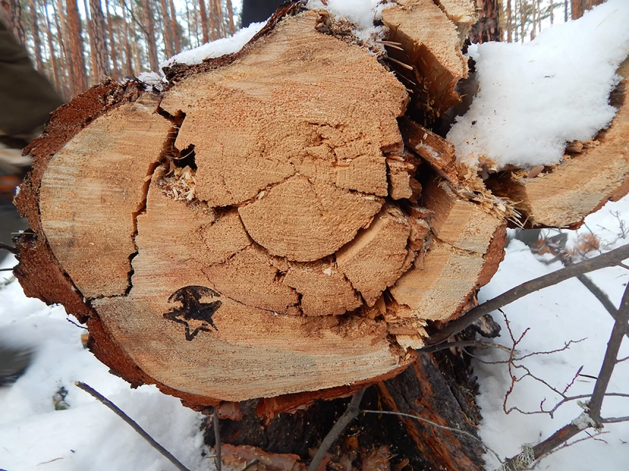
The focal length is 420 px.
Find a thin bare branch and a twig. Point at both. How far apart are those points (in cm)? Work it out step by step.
Thin bare branch: pixel (465, 344), depth ~ 34.3 cm
Twig: pixel (437, 426), depth ~ 36.9 cm
Gap across the image ~ 8.1 cm
Depth gap = 36.9 - 34.3 = 2.6 cm
Total distance = sqrt(gap across the image**2 + depth gap**2) = sqrt(8.1**2 + 2.6**2) = 8.5 cm
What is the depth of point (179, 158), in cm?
25.3
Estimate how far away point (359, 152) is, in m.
0.241
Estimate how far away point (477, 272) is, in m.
0.270
